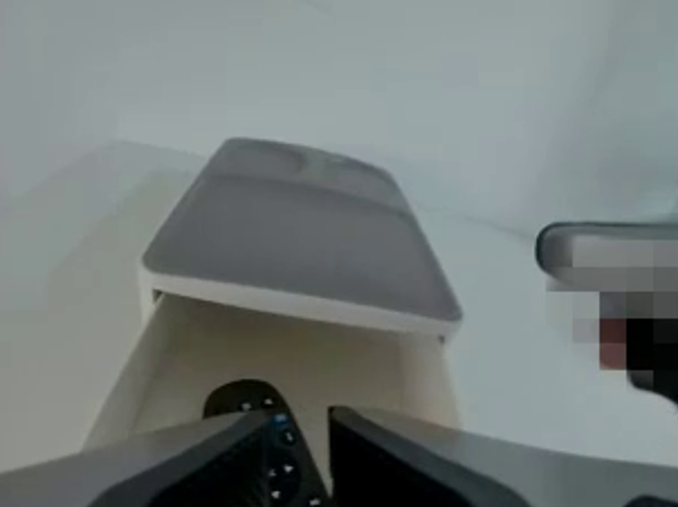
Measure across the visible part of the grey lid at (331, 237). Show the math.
Actual size ≈ 19.2 cm
Edge pixels: (172, 211), (434, 254)
Size in pixels = √((434 − 172)² + (254 − 211)²) = 266 px
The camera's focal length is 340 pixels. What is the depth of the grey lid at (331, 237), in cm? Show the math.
Depth = focal length × actual size ÷ size in pixels = 340 × 19.2 ÷ 266 = 24.5 cm
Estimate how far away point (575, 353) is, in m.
0.311
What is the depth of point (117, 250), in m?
0.312
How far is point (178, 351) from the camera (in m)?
0.230
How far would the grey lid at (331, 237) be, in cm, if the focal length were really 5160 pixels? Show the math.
Depth = focal length × actual size ÷ size in pixels = 5160 × 19.2 ÷ 266 = 372.5 cm
